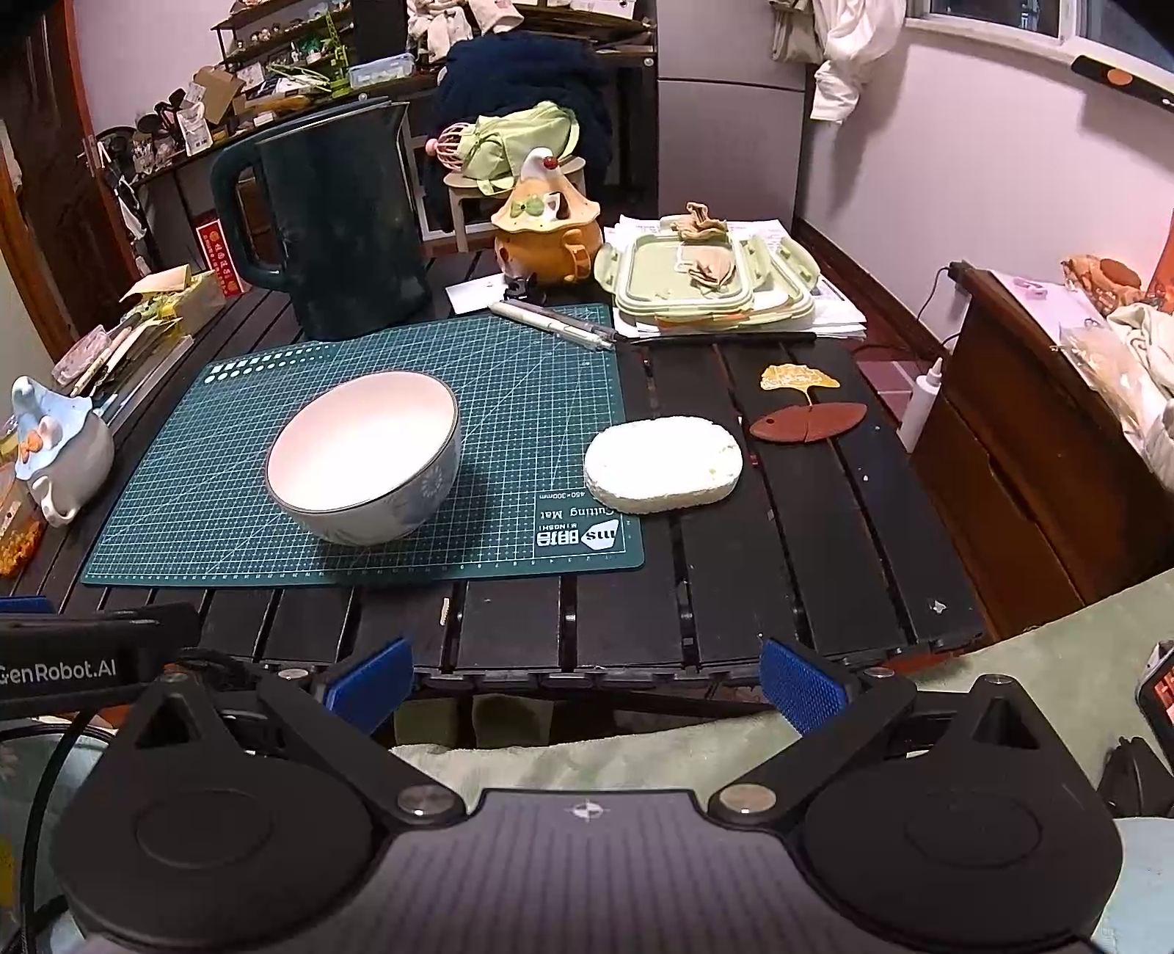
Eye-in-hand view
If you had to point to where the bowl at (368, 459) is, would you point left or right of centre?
Left
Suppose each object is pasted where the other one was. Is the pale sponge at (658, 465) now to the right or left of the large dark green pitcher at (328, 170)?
Left
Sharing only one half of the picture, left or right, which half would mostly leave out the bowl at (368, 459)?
Right
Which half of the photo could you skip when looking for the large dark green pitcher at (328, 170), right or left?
Right
